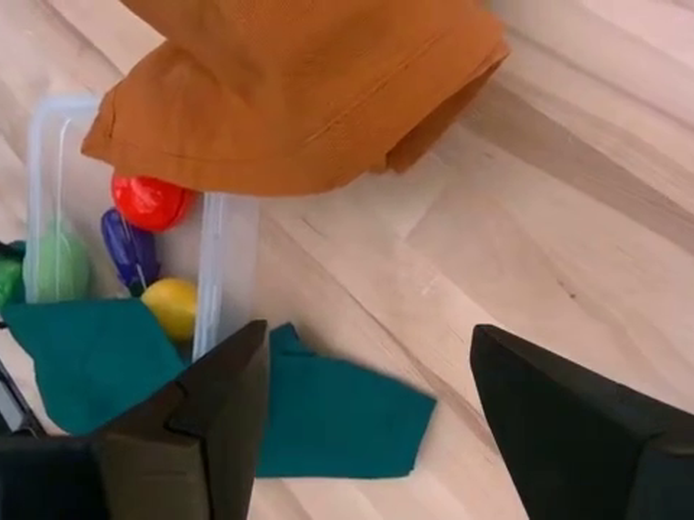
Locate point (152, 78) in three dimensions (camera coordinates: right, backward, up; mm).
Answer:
(-105, -248, 98)

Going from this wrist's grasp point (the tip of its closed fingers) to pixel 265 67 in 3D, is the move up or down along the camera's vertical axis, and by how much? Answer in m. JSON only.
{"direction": "up", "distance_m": 0.062}

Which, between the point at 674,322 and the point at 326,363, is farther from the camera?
the point at 326,363

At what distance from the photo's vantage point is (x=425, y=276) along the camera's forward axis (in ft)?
0.876

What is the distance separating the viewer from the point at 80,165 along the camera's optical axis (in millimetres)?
335

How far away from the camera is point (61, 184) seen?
326mm

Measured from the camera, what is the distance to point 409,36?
4.69 inches

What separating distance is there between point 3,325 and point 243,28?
442 mm

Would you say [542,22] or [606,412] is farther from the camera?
[542,22]

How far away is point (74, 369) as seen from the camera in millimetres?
294

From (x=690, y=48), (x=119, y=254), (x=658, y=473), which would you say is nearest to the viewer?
(x=658, y=473)

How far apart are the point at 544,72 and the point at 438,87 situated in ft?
0.466

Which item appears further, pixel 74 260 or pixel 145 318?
pixel 74 260

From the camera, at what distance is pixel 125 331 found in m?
0.278

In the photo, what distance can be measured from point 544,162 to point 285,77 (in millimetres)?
175

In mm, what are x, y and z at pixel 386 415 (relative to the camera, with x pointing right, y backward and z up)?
(23, -276, -92)

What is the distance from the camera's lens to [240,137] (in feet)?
0.689

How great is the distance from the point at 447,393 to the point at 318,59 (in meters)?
0.211

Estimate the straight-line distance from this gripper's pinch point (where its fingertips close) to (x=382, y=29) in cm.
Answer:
7.6

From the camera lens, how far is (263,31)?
99 millimetres

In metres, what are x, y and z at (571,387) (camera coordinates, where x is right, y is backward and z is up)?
(0.036, -0.076, -0.021)

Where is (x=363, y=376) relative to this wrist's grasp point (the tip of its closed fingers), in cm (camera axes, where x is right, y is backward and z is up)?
(0.4, -17.1, -5.0)

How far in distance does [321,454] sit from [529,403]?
23.6 centimetres

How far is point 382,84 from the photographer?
114mm

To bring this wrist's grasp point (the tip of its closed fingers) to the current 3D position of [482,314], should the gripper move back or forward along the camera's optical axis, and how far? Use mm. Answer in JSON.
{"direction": "forward", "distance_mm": 146}

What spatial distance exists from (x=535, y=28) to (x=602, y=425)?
0.734ft

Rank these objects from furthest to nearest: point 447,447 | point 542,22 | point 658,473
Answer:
point 447,447 → point 542,22 → point 658,473
